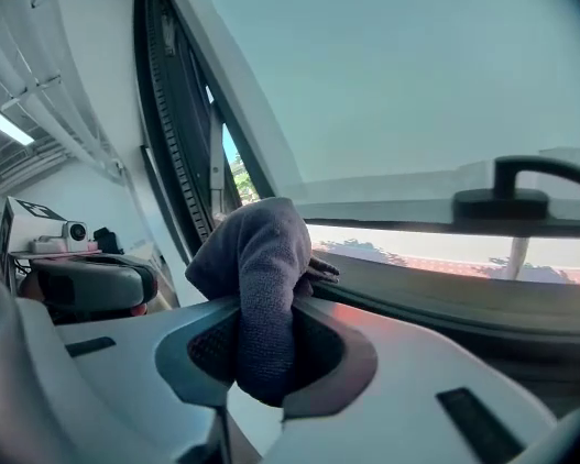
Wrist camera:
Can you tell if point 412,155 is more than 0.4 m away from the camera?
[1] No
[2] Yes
1
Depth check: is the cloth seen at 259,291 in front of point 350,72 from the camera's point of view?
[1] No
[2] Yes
2
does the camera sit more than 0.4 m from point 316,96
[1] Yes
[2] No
2
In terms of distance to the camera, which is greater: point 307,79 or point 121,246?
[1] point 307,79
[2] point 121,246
2
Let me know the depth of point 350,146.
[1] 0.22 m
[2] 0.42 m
1
